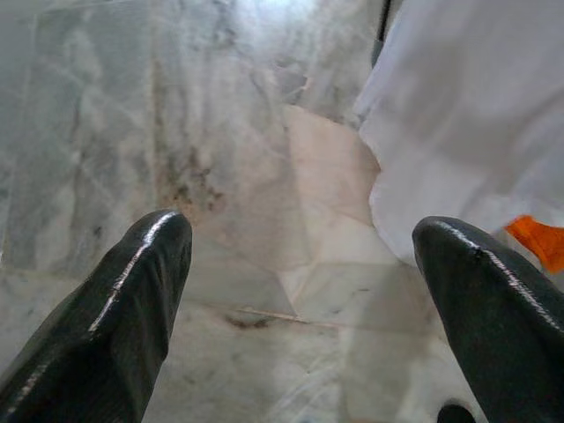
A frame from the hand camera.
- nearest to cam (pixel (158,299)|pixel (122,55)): Pixel (158,299)
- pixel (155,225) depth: 9 centimetres
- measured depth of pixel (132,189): 77 centimetres
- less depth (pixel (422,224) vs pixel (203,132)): Pixel (422,224)
